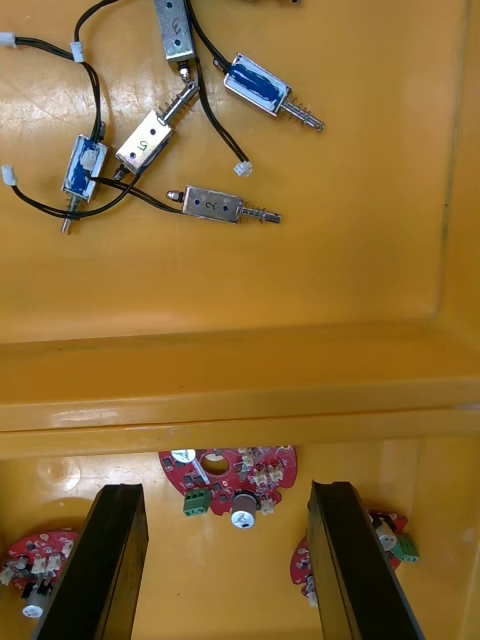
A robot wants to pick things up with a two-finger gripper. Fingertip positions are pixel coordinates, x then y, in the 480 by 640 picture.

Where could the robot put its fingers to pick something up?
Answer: [[168, 174], [286, 252]]

